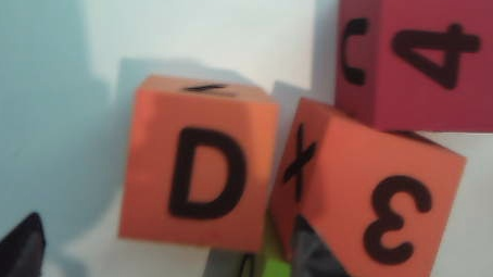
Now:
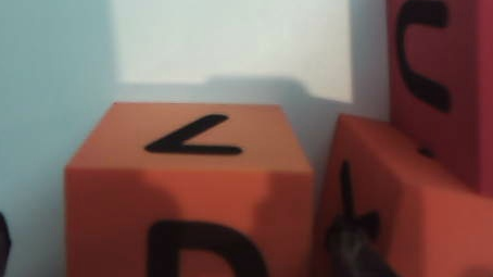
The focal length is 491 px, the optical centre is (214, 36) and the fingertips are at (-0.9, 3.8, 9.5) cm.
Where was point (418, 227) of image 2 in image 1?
[336, 143]
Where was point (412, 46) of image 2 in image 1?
[349, 50]
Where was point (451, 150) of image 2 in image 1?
[362, 107]
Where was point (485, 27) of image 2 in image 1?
[383, 31]
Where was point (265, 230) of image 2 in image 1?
[247, 138]
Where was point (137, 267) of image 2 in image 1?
[170, 154]
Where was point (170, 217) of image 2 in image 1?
[193, 125]
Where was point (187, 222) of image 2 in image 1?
[202, 128]
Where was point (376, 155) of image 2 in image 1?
[317, 110]
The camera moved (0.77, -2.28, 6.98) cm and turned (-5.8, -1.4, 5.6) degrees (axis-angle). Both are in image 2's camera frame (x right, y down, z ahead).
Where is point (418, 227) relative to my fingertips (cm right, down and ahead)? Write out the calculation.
In image 1: (336, 143)
Lens distortion: small
Corrected for the turn = (336, 143) rotated by (5.8, 1.4, -5.6) degrees = (354, 80)
Parallax in y = 80 − 227 = -147 px
Pixels from centre = 80 − 36 = 44 px
Depth = (focal length × move down − pixels from centre × move ahead) ÷ parallax = (491 × (-2.28) − 44 × 6.98) ÷ (-147) = (-1119.48 − 307.12) ÷ (-147) = -1426.6 ÷ (-147) = 9.7 cm
Right of the camera = (x − centre x) × depth ÷ focal length = (418 − 214) × 9.7 ÷ 491 = 4.0 cm
Down from the camera = (y − centre y) × depth ÷ focal length = (227 − 36) × 9.7 ÷ 491 = 3.8 cm
Offset = (right, down, depth) − fingertips = (4.0, 3.8, 9.7) − (-0.9, 3.8, 9.5) = (4.9, 0.0, 0.2) cm
Between the fingers? maybe
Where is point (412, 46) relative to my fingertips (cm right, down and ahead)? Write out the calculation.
In image 1: (349, 50)
Lens distortion: small
Corrected for the turn = (349, 50) rotated by (5.8, 1.4, -5.6) degrees = (361, -14)
Parallax in y = -14 − 46 = -60 px
Pixels from centre = -14 − 36 = -50 px
Depth = (focal length × move down − pixels from centre × move ahead) ÷ parallax = (491 × (-2.28) − (-50) × 6.98) ÷ (-60) = (-1119.48 − (-349)) ÷ (-60) = -770.48 ÷ (-60) = 12.8 cm
Right of the camera = (x − centre x) × depth ÷ focal length = (412 − 214) × 12.8 ÷ 491 = 5.2 cm
Down from the camera = (y − centre y) × depth ÷ focal length = (46 − 36) × 12.8 ÷ 491 = 0.3 cm
Offset = (right, down, depth) − fingertips = (5.2, 0.3, 12.8) − (-0.9, 3.8, 9.5) = (6.1, -3.5, 3.3) cm
Between the fingers? no
